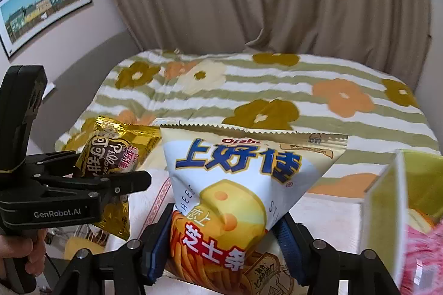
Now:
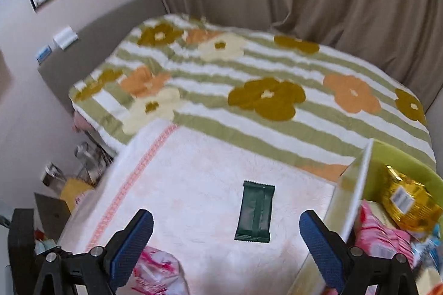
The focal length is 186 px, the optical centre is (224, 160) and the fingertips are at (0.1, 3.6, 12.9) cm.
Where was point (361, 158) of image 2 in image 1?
[394, 174]
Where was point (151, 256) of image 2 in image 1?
out of view
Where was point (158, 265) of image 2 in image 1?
out of view
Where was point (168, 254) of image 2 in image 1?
out of view
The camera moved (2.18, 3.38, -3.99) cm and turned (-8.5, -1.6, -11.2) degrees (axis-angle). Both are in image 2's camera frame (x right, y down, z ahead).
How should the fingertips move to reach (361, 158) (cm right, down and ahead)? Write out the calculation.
Match in image 1: (394, 174)
Lens distortion: too large to triangulate
Depth ≈ 17.1 cm
Right of the camera ≈ 15.8 cm
Down from the camera ≈ -0.3 cm
From the fingertips = (right, down, depth) - fingertips = (15.8, -0.3, 17.1) - (0.1, 3.6, 12.9) = (15.7, -3.9, 4.2) cm
Between the fingers? no
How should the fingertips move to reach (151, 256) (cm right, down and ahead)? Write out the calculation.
Match in image 1: out of view, so can't triangulate
Depth ≈ 23.1 cm
Right of the camera ≈ -10.8 cm
Down from the camera ≈ 14.1 cm
From the fingertips = (right, down, depth) - fingertips = (-10.8, 14.1, 23.1) - (0.1, 3.6, 12.9) = (-10.9, 10.5, 10.2) cm
Between the fingers? no
